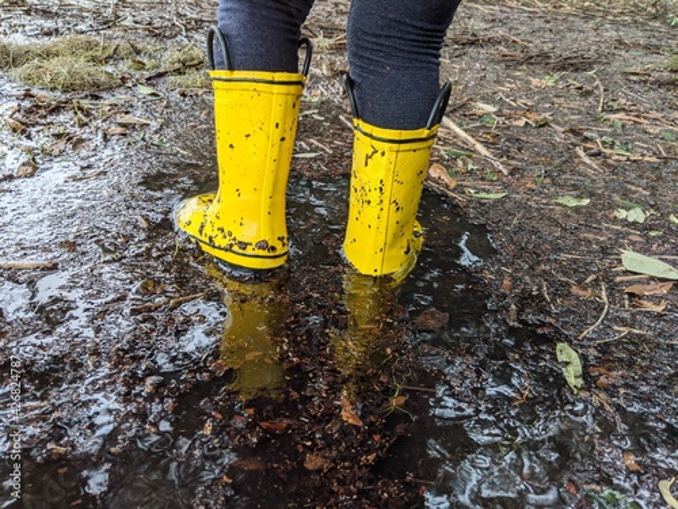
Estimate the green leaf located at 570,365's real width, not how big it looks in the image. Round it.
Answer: 0.02 m.
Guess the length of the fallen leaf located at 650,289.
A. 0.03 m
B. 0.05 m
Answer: B.
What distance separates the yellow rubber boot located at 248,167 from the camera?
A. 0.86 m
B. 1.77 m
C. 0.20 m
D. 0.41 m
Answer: A.
